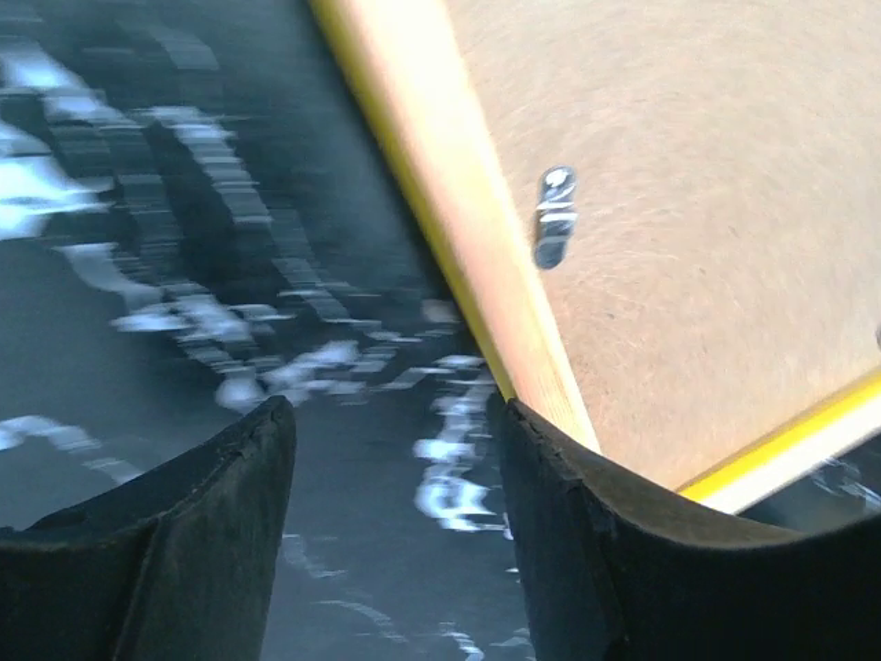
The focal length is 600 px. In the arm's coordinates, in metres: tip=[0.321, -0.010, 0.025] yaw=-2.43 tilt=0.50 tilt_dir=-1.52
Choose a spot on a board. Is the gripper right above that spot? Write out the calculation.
Board: pixel (132, 255)
Spot straight below the gripper: (384, 389)
Error right in the picture ≈ -0.053 m
Error up in the picture ≈ 0.042 m
Picture right, in the arm's axes = (cos(yaw), sin(yaw)) = (cos(-2.43), sin(-2.43)) = (-0.757, -0.653)
Picture up, in the arm's axes = (-sin(yaw), cos(yaw)) = (0.653, -0.757)
Move = error right × picture right + error up × picture up = -0.053 × (-0.757, -0.653) + 0.042 × (0.653, -0.757) = (0.068, 0.003) m
Target = tip + move = (0.321, -0.010) + (0.068, 0.003) = (0.389, -0.007) m
Length of the move = √(0.068² + 0.003²) = 0.068 m
Lined up (within 0.02 m)? 0.068 ≥ 0.02, so no
